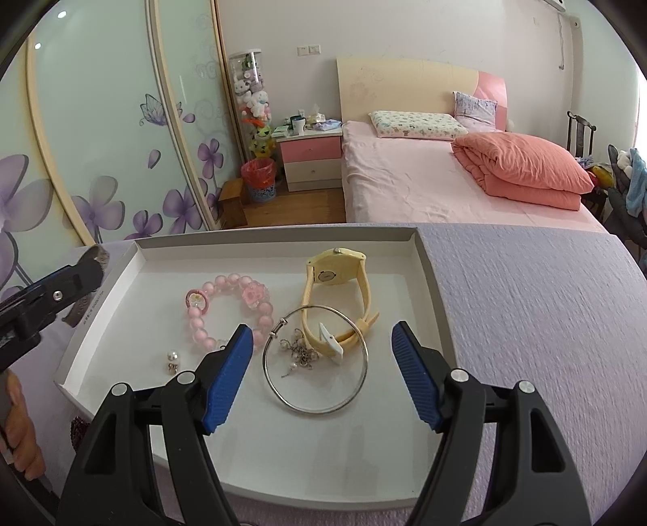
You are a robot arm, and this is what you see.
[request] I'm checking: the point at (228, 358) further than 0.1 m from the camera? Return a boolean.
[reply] false
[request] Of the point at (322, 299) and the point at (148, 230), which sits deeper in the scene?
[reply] point at (148, 230)
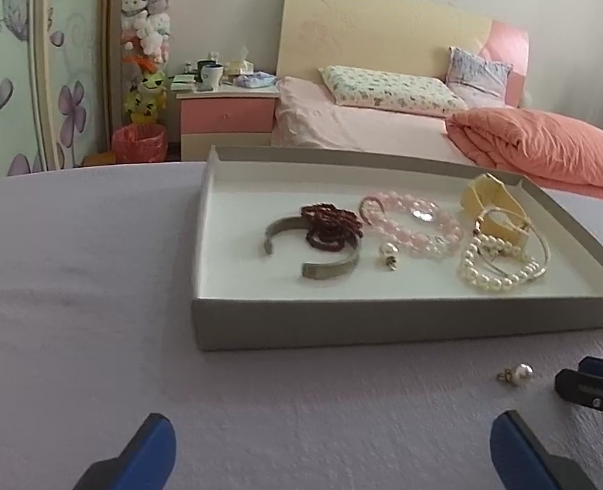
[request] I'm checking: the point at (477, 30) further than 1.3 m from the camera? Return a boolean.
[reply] true
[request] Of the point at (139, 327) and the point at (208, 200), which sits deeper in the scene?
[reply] point at (208, 200)
